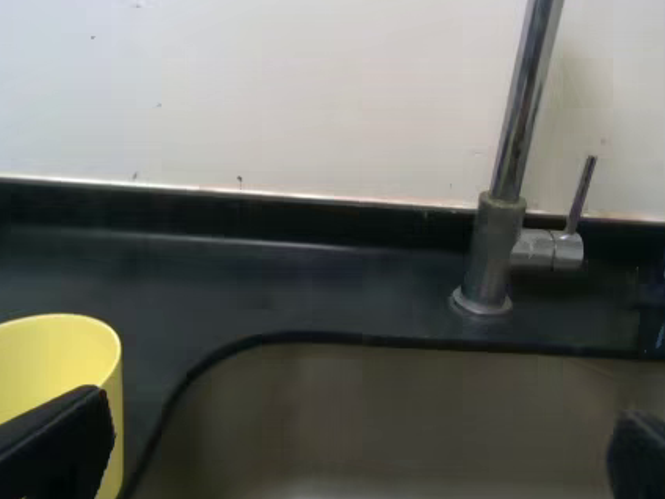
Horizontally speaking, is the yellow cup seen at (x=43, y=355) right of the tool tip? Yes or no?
no
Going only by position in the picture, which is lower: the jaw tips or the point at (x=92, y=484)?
the point at (x=92, y=484)
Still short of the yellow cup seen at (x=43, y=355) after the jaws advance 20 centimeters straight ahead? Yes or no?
no
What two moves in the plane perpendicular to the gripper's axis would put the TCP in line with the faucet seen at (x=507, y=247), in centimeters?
10.8 centimeters to the right; 11.4 centimeters down
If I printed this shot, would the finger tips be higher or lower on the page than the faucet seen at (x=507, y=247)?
lower
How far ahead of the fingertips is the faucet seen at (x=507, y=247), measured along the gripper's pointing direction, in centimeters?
28.2 centimeters
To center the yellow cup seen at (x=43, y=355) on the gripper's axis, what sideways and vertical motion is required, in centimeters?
15.6 centimeters to the left; 8.7 centimeters down
